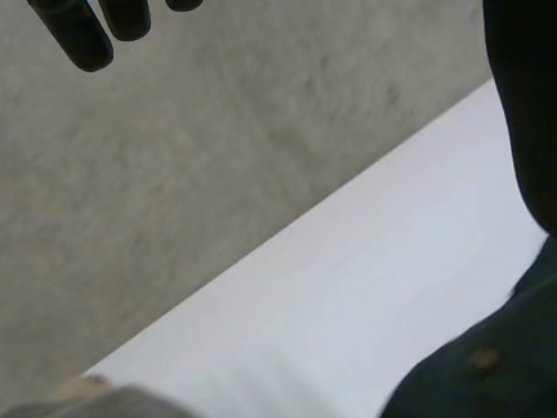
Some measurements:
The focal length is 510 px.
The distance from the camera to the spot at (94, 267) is 61 centimeters.
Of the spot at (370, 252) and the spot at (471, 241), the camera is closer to the spot at (471, 241).
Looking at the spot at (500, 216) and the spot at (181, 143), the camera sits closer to the spot at (500, 216).
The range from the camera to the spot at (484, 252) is 44 centimeters.
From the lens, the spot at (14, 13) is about 52 centimeters away.
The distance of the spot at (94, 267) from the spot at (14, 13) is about 30 centimeters.
